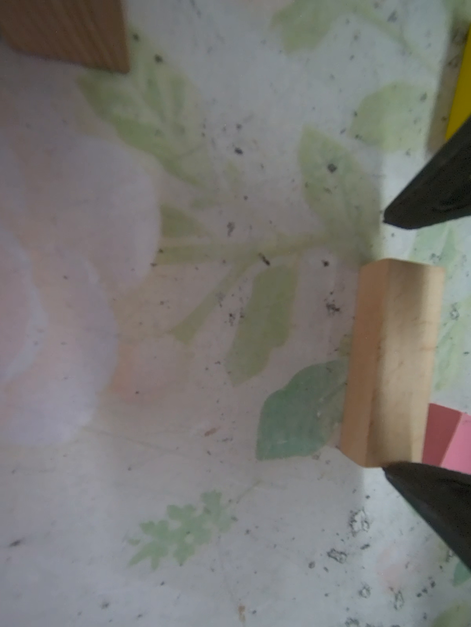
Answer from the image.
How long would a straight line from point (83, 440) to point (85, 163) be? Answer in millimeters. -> 85
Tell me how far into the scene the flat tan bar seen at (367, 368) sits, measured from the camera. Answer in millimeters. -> 92
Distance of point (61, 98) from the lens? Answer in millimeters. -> 87
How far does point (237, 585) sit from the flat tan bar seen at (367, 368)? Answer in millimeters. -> 95
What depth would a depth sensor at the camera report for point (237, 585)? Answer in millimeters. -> 89
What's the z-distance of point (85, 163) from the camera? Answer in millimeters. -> 88
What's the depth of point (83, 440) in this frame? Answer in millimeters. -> 82
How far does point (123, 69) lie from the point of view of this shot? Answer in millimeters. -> 90
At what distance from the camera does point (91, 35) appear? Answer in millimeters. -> 81
